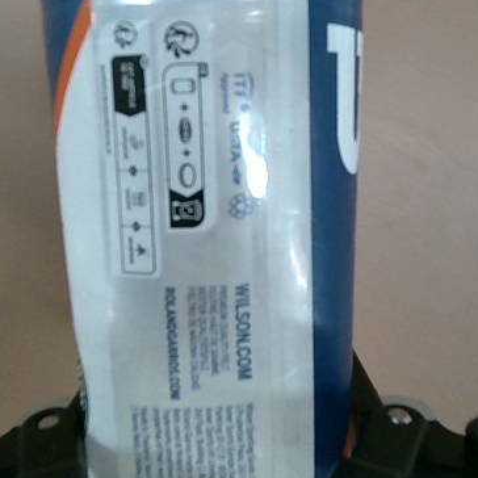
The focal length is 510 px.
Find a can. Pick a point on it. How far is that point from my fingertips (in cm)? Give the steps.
Where the fingertips would meet: at (232, 363), depth: about 16.4 cm
Can: at (202, 12), depth: about 8.7 cm
Ahead = object depth - fingertip depth = 8.7 - 16.4 = -7.7 cm
Right of the fingertips: about 0.0 cm
Down from the fingertips: about -8.8 cm
Total distance = sqrt(ahead^2 + right^2 + down^2) = sqrt((-7.7)^2 + 0.0^2 + (-8.8)^2) = 11.7 cm
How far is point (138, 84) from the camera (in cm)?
9.0
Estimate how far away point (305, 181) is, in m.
0.097
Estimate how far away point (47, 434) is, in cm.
10.7
